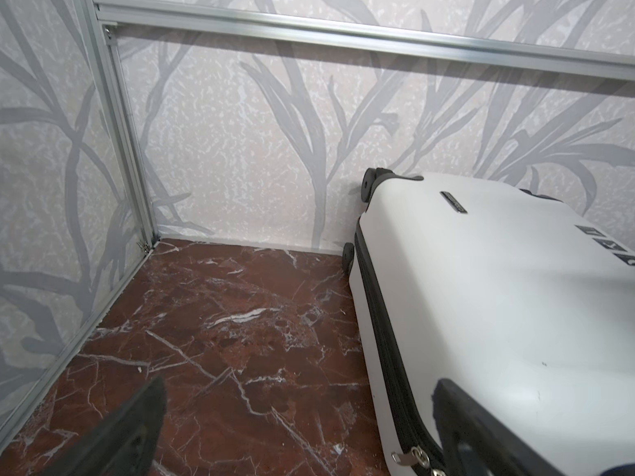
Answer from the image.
Question: What's the depth to point (625, 319)?
Answer: About 249 mm

Question: Can you tell if point (109, 207) is closer to the camera than point (355, 376)? (Y/N)
Answer: N

Question: Could you check if point (444, 133) is closer to the camera than 300 mm? (Y/N)
Answer: N

Question: hey which is further back, point (578, 407) or point (323, 228)
Answer: Point (323, 228)

